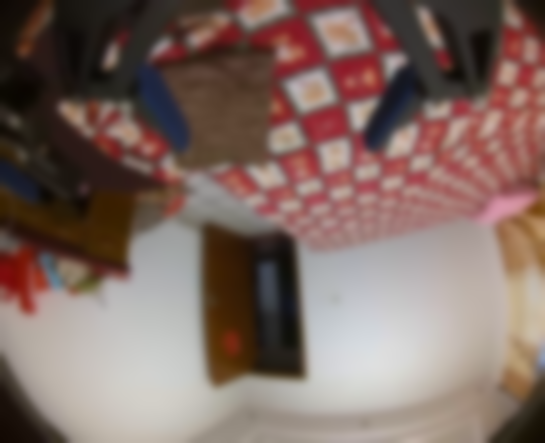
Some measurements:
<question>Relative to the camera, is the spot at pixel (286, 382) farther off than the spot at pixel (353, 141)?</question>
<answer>Yes</answer>
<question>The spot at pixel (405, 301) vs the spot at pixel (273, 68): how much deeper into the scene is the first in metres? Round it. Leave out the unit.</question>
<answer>1.6</answer>
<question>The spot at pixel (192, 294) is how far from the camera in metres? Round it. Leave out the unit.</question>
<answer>2.0</answer>
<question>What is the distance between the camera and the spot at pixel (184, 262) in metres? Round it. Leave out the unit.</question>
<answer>2.0</answer>
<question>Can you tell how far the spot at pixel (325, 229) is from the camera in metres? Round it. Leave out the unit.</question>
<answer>1.0</answer>
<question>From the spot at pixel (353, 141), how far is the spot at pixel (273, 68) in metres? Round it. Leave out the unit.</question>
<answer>0.3</answer>
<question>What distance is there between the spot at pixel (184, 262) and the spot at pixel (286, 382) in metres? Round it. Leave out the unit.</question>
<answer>2.0</answer>
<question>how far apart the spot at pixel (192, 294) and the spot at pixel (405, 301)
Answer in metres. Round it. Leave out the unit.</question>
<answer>2.3</answer>
